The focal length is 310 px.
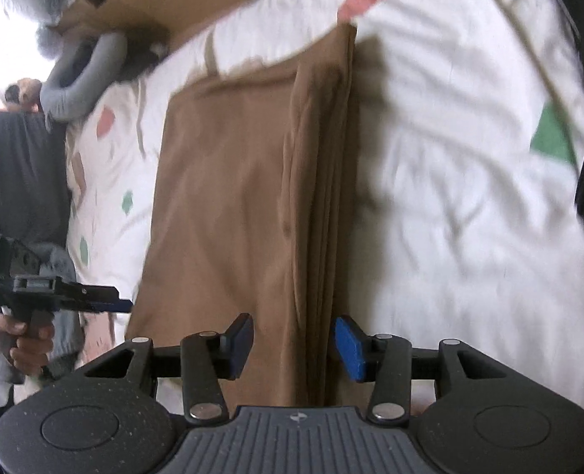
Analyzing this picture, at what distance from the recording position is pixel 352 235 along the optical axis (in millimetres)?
225

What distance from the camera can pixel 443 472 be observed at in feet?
0.125

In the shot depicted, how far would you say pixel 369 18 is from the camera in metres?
0.250

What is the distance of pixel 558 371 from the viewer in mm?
121

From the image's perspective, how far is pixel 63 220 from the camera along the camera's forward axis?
0.728 m

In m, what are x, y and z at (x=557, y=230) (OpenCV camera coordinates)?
(0.154, -0.007, 0.134)

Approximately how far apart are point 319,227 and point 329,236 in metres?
0.017

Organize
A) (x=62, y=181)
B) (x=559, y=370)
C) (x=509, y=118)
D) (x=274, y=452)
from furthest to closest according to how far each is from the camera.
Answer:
(x=62, y=181)
(x=509, y=118)
(x=559, y=370)
(x=274, y=452)

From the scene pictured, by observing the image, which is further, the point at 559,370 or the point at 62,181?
the point at 62,181

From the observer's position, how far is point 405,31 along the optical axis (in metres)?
0.224

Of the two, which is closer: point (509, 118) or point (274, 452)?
point (274, 452)

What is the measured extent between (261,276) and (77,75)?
0.820 meters

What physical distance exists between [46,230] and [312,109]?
86.7 cm

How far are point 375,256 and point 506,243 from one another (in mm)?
91

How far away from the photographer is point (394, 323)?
0.197 m

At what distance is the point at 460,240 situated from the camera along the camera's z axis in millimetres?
177

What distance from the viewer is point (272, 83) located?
28.8cm

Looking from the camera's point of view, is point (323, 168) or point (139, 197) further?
point (139, 197)

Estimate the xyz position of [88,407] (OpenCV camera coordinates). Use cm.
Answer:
(-4.6, 3.7, 5.1)

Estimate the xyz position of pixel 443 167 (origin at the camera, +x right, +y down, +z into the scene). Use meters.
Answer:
(0.102, -0.048, 0.191)

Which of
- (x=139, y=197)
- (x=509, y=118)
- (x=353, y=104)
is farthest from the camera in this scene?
(x=139, y=197)

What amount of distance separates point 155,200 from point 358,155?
10.32 inches

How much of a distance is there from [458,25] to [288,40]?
197 millimetres
